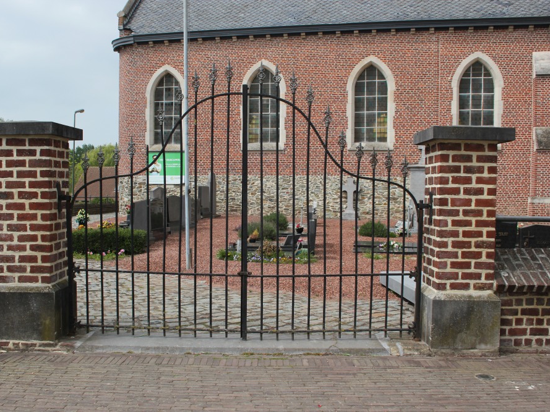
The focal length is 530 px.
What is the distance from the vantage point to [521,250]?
472 cm

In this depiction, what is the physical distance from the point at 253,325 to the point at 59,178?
7.74ft

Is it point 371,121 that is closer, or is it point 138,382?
point 138,382

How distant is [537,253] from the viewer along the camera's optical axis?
15.4 ft

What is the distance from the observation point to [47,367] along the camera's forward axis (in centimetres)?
415

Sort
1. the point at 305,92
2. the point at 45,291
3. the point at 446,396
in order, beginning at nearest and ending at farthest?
the point at 446,396
the point at 45,291
the point at 305,92

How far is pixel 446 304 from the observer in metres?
4.47

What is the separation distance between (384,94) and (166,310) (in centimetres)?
1524

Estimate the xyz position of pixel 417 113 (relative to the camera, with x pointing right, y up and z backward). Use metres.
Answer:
(5.12, 3.32, -19.02)

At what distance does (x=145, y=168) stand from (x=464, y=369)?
3132 millimetres

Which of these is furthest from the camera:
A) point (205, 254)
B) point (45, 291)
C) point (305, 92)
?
point (305, 92)

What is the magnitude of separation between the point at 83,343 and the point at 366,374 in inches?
96.4

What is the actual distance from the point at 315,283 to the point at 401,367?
391cm

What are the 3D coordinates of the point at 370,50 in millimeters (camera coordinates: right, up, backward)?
(3432, 5621, -19020)

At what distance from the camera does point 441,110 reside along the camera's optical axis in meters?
18.9

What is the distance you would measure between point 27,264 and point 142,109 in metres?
16.8

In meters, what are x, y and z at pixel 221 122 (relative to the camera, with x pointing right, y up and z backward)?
(-1.99, 3.11, -19.56)

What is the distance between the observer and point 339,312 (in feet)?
15.4

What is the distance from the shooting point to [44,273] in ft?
14.9

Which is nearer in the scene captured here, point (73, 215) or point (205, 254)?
point (205, 254)

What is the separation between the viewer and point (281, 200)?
19805 millimetres

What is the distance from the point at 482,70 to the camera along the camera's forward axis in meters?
18.9

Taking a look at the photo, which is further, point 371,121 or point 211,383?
point 371,121
